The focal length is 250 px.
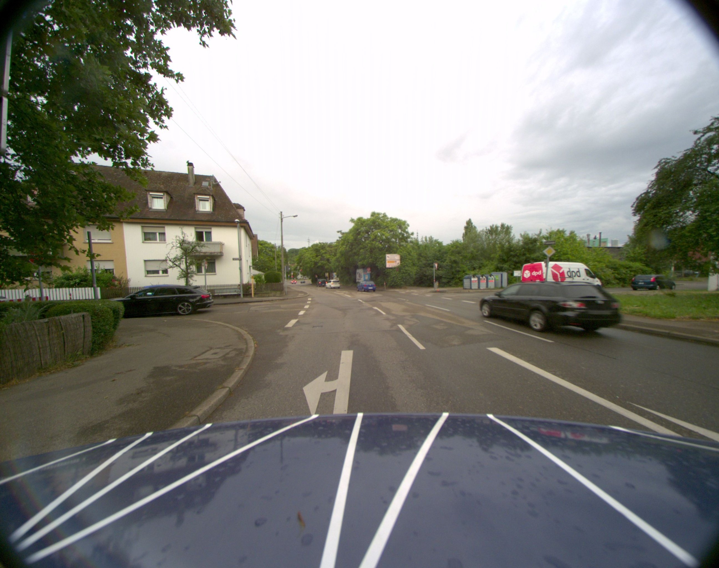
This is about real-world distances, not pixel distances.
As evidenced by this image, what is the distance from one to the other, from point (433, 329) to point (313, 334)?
3947 mm

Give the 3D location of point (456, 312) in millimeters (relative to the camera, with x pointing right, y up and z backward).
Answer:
(4647, -1247, -12268)

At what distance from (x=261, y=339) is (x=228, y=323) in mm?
3795

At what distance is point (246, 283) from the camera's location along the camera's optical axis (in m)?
24.0

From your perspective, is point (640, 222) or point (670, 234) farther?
point (640, 222)

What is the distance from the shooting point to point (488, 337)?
7177mm

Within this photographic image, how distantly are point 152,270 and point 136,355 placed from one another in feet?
68.1

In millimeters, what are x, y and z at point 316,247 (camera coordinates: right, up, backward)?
(-12290, 10751, -69653)

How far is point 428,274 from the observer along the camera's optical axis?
129ft

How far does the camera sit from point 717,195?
9235 millimetres

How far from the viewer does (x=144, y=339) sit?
720cm

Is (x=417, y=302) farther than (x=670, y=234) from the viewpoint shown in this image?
Yes

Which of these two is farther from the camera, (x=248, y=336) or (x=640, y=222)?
(x=640, y=222)

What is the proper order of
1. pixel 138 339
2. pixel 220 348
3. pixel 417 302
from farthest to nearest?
pixel 417 302
pixel 138 339
pixel 220 348

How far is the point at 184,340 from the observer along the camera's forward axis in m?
6.98

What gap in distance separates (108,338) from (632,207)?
65.1 feet

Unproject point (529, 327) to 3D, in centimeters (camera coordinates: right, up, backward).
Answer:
(568, -138, -849)

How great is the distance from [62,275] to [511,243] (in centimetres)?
3877

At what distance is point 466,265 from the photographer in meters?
37.8

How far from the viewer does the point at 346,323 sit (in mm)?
9939

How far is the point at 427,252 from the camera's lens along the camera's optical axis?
44475 mm

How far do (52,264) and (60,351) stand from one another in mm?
2304

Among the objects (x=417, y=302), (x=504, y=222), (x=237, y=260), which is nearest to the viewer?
(x=417, y=302)
